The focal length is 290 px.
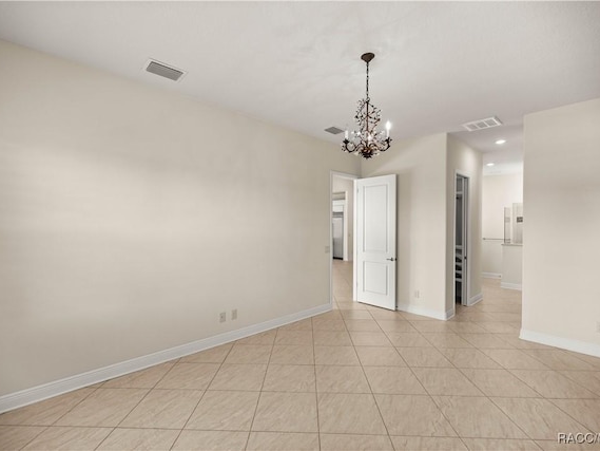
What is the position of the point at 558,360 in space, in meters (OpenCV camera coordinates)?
(2.79, 1.46, 3.11)

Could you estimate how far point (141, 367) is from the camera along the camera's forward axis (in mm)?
2873

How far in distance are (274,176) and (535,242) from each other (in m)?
3.45

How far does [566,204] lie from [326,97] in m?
3.09

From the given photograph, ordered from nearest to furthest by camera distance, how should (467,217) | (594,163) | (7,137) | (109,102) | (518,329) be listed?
(7,137)
(109,102)
(594,163)
(518,329)
(467,217)

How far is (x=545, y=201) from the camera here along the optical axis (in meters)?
3.55

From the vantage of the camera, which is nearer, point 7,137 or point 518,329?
point 7,137

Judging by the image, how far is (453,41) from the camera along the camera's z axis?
217 cm

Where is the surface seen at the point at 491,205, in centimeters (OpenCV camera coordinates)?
(523, -55, 784)

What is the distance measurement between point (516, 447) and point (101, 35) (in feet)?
13.5

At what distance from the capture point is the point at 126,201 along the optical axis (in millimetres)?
2771

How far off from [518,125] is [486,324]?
2.88m

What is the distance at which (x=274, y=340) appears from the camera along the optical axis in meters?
3.62

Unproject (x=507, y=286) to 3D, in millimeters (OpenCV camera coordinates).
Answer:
(4686, 1381, 6493)

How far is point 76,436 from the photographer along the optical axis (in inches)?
77.6

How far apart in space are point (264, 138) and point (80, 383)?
326 centimetres

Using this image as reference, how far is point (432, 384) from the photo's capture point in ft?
8.59

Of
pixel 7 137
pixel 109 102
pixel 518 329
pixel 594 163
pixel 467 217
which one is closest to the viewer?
pixel 7 137

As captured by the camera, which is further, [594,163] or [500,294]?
[500,294]

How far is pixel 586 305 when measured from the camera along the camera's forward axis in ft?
10.8

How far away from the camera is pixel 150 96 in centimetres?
293

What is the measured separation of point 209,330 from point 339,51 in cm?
316

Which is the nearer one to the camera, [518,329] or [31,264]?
[31,264]
